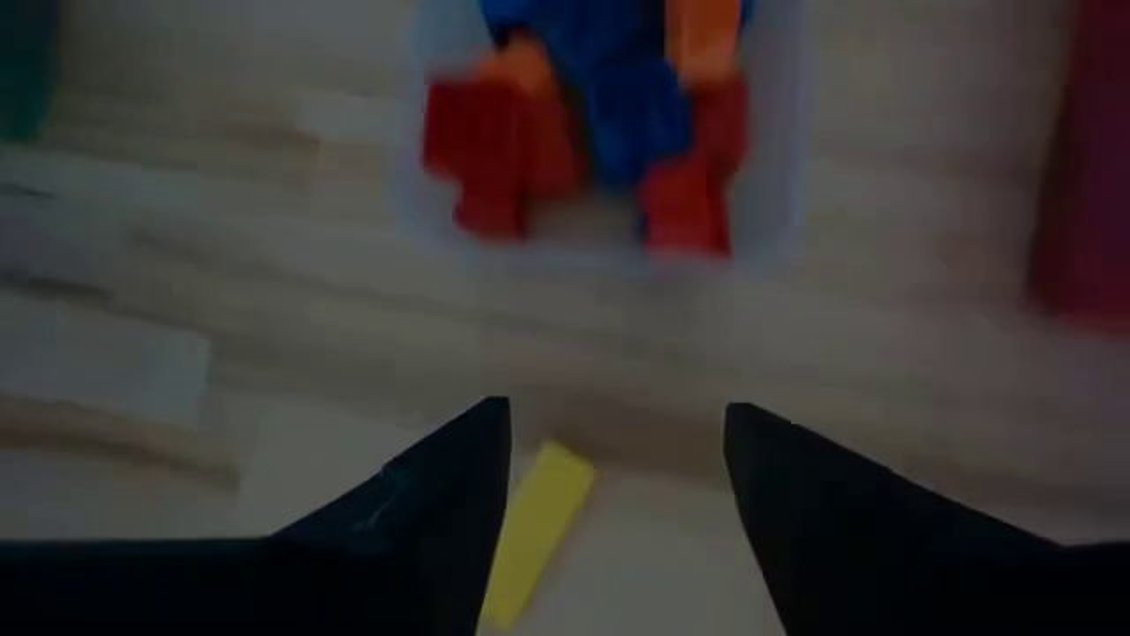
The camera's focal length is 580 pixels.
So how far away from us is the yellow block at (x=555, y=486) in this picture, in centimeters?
22.8
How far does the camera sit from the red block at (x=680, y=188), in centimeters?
18.9
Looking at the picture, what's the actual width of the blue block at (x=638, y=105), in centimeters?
3.6
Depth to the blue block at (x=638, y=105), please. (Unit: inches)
8.0
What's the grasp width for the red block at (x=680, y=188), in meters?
0.027
